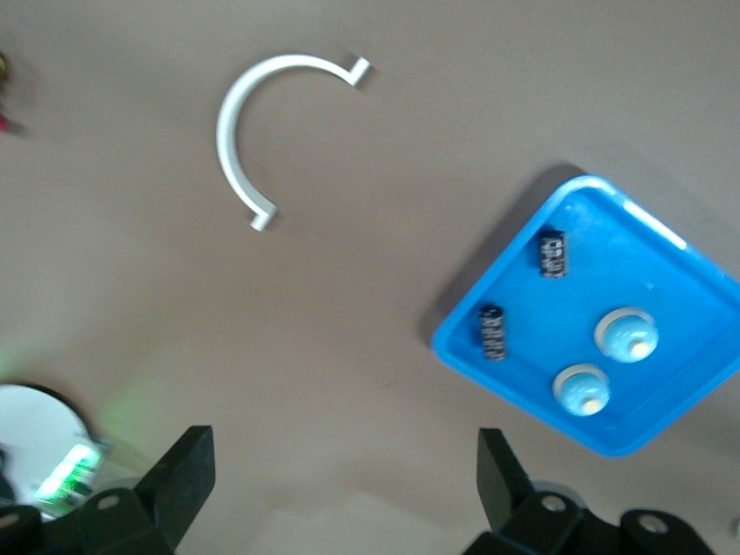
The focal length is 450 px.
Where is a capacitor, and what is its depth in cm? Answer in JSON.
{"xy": [491, 315], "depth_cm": 50.9}
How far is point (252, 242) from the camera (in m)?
0.506
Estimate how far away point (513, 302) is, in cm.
52.9
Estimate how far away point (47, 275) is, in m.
0.529
